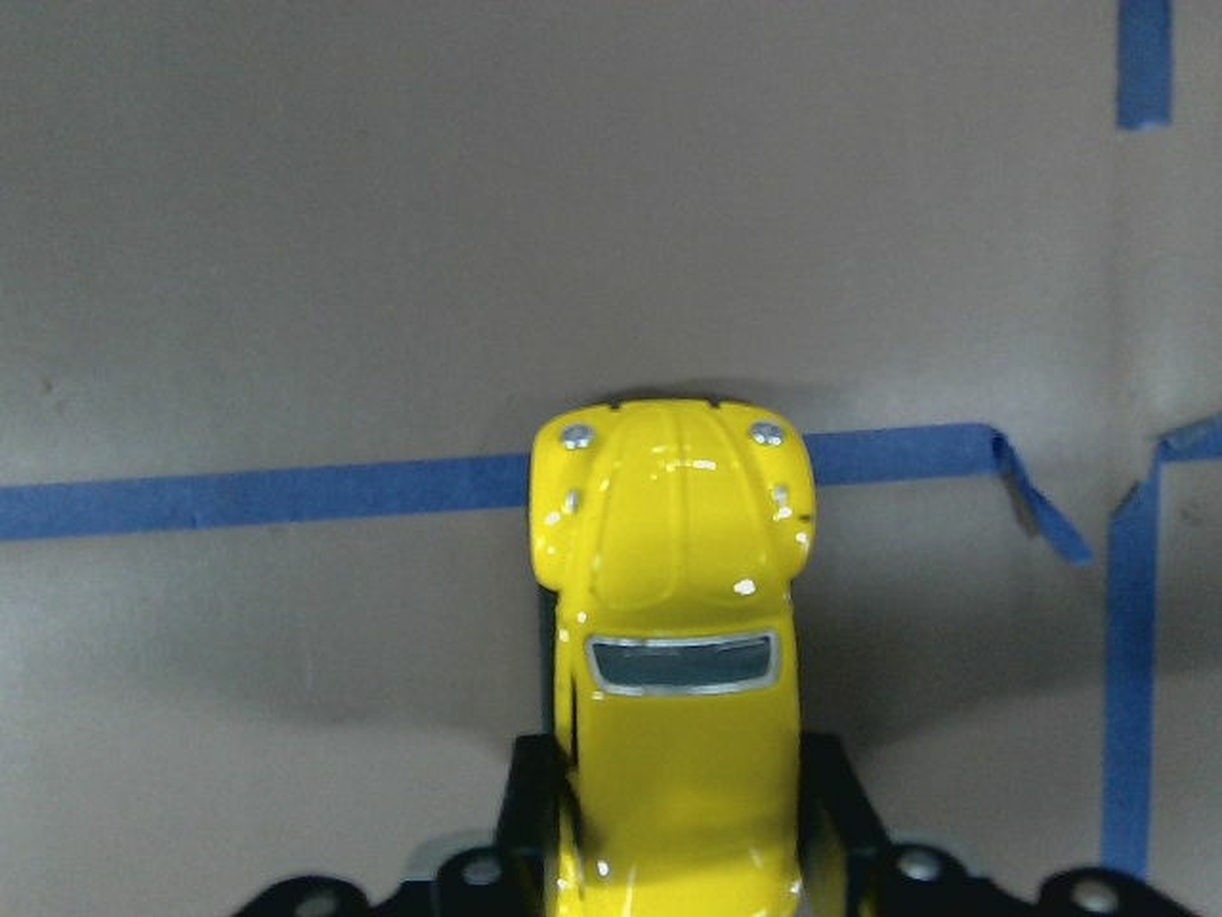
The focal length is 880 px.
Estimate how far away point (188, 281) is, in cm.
16.2
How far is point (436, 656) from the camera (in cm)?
17.4
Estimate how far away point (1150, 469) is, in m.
0.174
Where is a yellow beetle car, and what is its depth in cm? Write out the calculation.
Position in the image: (673, 505)
Endpoints: (554, 658), (795, 658)
Span in pixels = 795 - 554 = 241 px
Actual span ≈ 4.0 cm
Distance from the camera = focal length * actual span / span in pixels = 880 * 4.0 / 241 = 14.6 cm
